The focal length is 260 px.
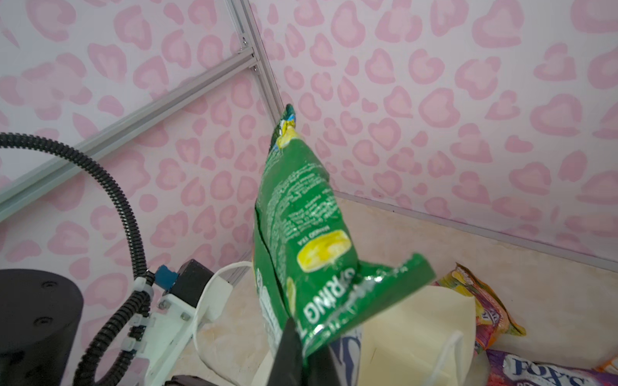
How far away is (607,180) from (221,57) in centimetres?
72.4

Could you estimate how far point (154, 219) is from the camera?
53.9 centimetres

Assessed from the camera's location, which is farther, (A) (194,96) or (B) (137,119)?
(A) (194,96)

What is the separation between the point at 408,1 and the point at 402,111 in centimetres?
17.8

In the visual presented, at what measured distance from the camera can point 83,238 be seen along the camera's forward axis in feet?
1.476

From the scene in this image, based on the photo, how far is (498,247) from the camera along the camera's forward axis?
52.4cm

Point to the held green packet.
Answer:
(293, 213)

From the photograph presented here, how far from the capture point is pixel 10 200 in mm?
349

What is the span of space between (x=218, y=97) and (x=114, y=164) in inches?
9.94

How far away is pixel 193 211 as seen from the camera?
60.3cm

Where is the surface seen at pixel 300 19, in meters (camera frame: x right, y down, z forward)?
(-0.018, -0.336, 0.527)

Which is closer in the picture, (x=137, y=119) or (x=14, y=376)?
(x=14, y=376)

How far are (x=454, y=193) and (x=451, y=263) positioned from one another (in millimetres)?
140

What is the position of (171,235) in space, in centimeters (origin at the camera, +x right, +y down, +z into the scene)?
(-31.1, 8.9, 57.4)

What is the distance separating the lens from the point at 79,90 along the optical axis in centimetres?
40.3

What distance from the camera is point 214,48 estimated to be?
0.559 m

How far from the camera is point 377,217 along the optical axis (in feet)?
2.171

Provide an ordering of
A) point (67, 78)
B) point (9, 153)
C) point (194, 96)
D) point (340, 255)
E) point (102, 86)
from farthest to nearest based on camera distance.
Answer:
1. point (194, 96)
2. point (102, 86)
3. point (67, 78)
4. point (9, 153)
5. point (340, 255)
